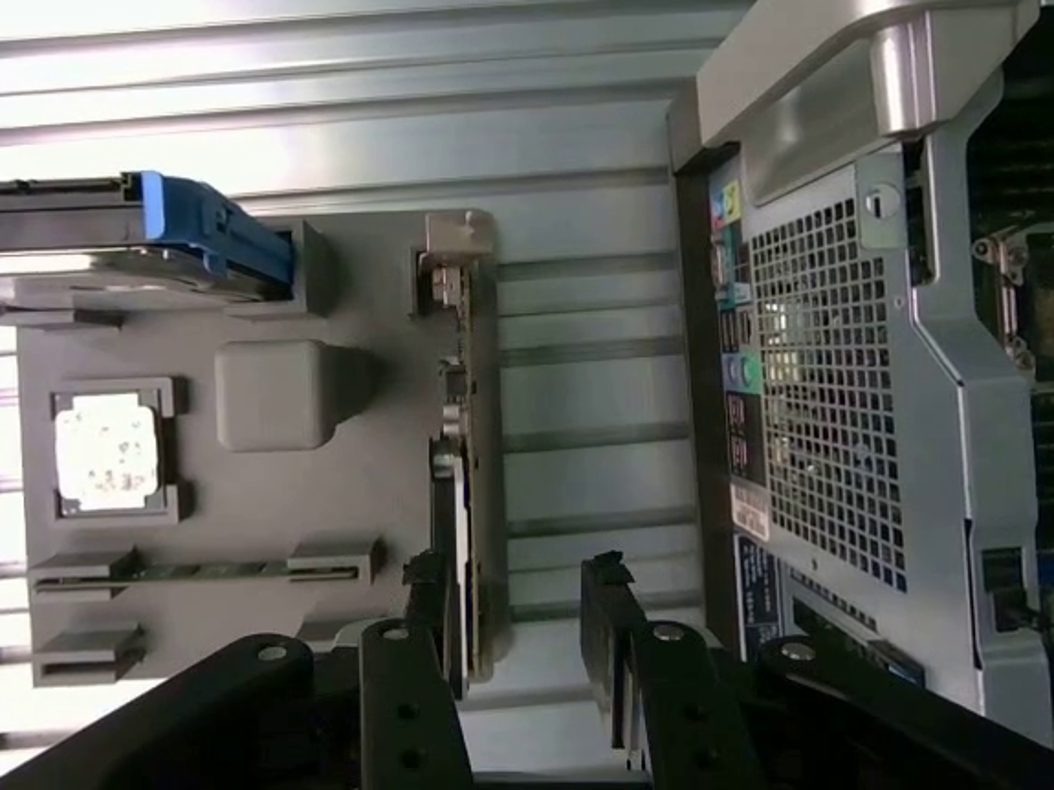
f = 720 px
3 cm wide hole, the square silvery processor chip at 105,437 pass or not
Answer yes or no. no
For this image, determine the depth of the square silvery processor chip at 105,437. 31.0 cm
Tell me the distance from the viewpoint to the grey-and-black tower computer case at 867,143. 18.8 cm
